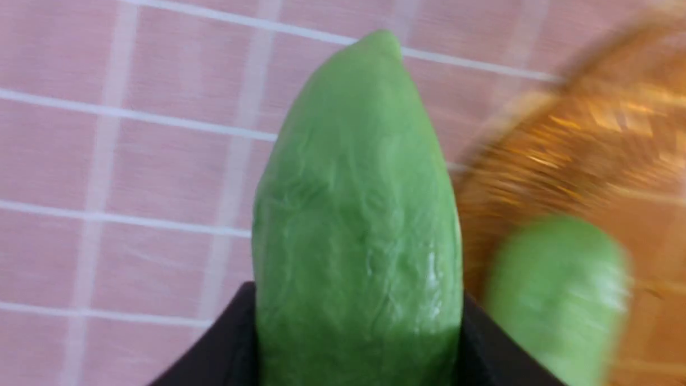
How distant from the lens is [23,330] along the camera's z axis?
0.195 m

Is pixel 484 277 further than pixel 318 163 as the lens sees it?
Yes

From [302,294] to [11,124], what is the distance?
0.151m

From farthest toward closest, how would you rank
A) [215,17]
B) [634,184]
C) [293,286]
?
[634,184] → [215,17] → [293,286]

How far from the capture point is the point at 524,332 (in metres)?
0.187

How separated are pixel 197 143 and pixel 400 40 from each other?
82 mm

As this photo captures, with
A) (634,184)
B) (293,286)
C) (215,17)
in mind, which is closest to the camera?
(293,286)

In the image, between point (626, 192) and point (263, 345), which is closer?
point (263, 345)

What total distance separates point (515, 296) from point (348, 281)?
12.7 cm

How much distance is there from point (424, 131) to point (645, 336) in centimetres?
18.0

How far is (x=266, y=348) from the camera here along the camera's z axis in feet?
0.292

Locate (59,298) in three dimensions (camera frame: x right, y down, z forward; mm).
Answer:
(-108, 40, 193)

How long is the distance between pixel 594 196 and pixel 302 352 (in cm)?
15.8

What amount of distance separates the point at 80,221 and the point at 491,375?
163 millimetres

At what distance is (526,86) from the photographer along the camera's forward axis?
19.0 centimetres

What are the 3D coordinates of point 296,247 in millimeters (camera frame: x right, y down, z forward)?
(-8, 9, 86)

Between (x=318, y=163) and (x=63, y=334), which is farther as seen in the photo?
(x=63, y=334)

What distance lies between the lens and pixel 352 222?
0.084 metres

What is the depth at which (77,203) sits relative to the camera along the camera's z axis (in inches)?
7.36

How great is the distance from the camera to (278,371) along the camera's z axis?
88mm

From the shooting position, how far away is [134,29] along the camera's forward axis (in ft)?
0.578

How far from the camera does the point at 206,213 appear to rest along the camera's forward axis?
0.191 metres

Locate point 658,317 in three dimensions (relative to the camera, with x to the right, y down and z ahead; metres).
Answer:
(0.133, 0.052, 0.213)
